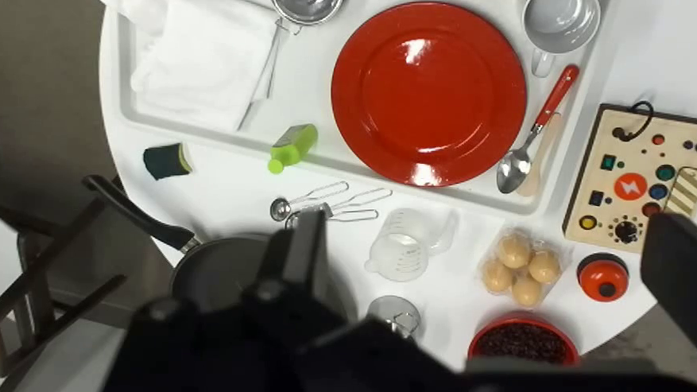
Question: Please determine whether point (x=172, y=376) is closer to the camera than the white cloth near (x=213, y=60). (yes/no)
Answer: Yes.

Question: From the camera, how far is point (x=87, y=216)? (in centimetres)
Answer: 158.6 centimetres.

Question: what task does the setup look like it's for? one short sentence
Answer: It looks like a kitchen task such as food prep or sorting tableware, though no specific action is clear.

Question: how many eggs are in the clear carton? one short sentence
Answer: There are four eggs in the carton.

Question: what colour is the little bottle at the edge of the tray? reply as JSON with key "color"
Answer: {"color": "green"}

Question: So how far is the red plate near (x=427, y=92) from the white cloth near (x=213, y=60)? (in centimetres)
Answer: 29.4 centimetres.

